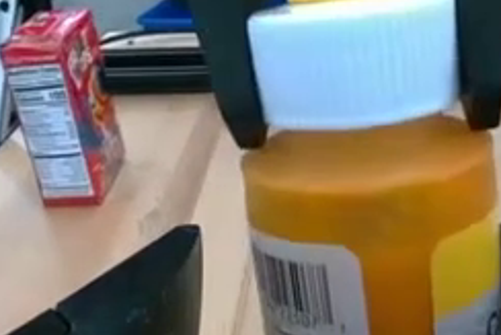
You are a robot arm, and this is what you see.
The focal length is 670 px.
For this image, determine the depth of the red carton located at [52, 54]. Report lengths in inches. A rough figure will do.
16 in.
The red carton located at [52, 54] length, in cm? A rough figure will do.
13 cm.
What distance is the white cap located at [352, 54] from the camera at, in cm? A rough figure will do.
8 cm.
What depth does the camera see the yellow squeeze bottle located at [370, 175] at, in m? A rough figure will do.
0.08 m.
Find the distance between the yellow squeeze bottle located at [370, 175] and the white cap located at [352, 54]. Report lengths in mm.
15 mm.
